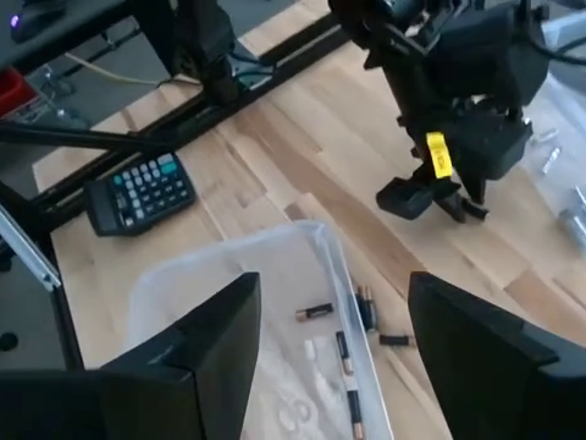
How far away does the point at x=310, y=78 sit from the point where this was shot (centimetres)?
65.6 cm
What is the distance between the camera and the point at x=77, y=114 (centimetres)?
221.5 cm
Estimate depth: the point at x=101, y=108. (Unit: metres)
2.235 m
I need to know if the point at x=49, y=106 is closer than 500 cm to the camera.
Yes
